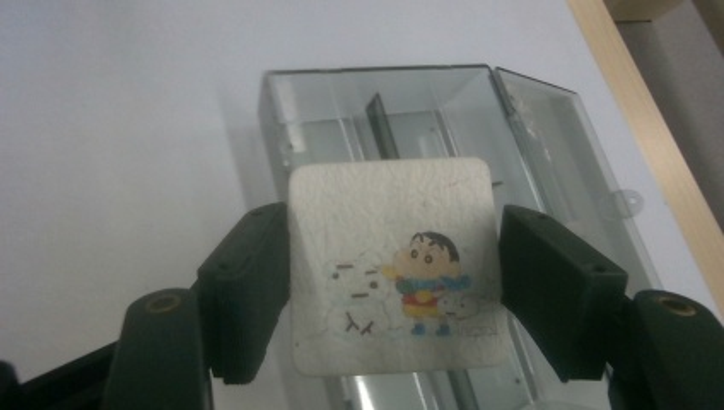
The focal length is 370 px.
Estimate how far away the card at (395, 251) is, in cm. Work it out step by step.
Real size: about 5.2 cm
Opposite edges: (391, 160), (402, 372)
Size in pixels = sqrt((402 - 391)^2 + (372 - 160)^2) = 212 px
Depth = focal length * real size / size in pixels = 370 * 5.2 / 212 = 9.1 cm
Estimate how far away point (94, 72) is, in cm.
17.8
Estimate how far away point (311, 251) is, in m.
0.091
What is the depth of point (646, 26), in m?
1.370
